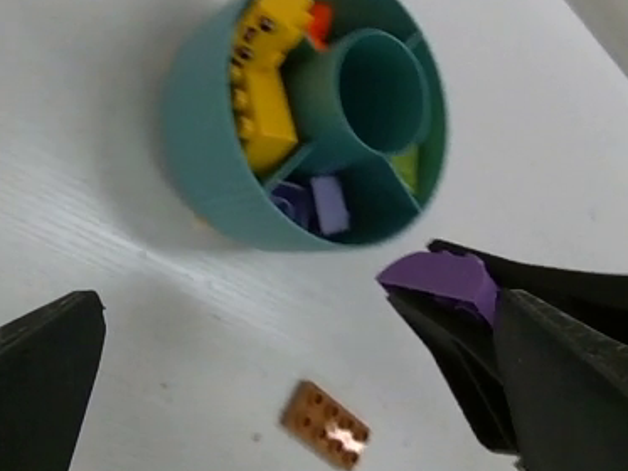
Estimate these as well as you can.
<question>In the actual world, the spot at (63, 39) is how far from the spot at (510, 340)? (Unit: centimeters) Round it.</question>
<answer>About 29 centimeters apart.</answer>
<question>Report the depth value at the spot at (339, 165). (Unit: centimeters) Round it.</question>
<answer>Depth: 34 centimeters.</answer>
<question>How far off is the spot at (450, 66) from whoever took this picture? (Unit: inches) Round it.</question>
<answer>21 inches.</answer>
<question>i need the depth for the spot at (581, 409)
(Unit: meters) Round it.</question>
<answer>Somewhere near 0.10 meters.</answer>
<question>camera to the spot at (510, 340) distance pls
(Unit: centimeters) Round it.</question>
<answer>Roughly 14 centimeters.</answer>
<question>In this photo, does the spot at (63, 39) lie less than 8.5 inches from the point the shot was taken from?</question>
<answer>no</answer>
